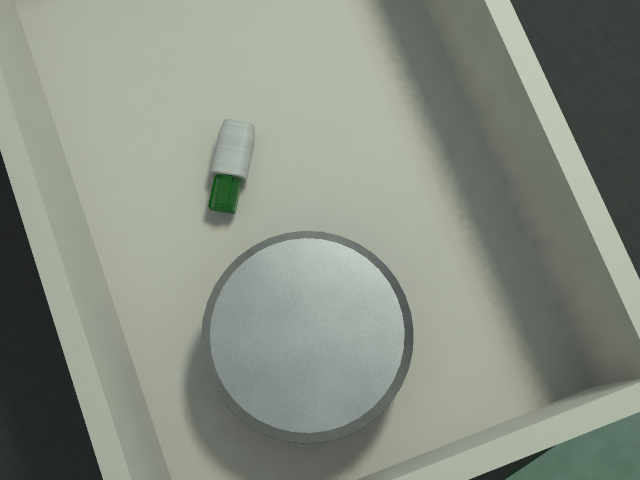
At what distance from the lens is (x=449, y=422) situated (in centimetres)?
37.0

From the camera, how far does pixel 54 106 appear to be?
0.401m

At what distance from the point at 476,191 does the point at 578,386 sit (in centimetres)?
9.6

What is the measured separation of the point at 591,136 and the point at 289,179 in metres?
0.141

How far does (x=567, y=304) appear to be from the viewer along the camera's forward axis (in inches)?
14.47

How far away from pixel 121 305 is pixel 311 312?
0.091 metres

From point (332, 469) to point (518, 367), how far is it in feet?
0.298

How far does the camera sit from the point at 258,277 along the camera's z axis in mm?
348

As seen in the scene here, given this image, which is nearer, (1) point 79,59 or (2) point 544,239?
(2) point 544,239

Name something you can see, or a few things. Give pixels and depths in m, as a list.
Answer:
- plug (231, 164): 0.381 m

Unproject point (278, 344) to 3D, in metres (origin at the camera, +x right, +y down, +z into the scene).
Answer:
(-0.016, 0.041, 0.342)

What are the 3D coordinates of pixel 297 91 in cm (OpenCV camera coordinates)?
(-1.0, -6.9, 40.2)

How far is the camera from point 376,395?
0.338m

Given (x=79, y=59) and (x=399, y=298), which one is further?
(x=79, y=59)

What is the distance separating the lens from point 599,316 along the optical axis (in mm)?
336

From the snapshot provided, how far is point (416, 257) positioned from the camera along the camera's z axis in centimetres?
38.5

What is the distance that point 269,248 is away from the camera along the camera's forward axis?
0.351 meters

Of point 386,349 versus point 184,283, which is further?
point 184,283
